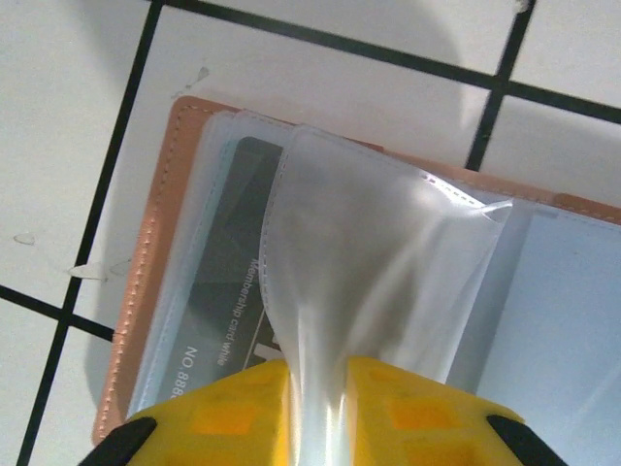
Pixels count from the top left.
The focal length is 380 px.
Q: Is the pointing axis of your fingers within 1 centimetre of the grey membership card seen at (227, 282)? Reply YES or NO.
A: NO
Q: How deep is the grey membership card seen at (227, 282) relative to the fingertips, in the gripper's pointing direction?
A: Still 1.9 centimetres.
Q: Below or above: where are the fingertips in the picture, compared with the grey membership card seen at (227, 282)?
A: The fingertips appear below the grey membership card seen at (227, 282) in the picture.
